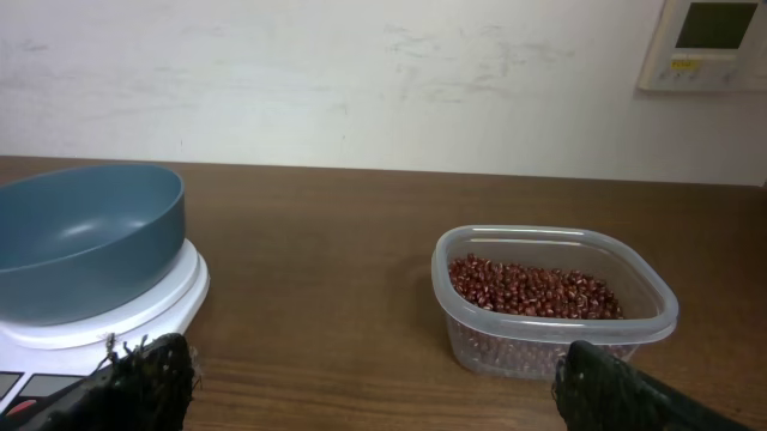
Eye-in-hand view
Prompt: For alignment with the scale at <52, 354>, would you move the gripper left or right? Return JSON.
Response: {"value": "left"}

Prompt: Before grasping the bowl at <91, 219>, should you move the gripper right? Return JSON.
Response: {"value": false}

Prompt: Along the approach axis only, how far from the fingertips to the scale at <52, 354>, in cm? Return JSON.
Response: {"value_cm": 13.2}

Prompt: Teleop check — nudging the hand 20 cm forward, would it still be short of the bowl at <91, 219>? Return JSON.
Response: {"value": true}

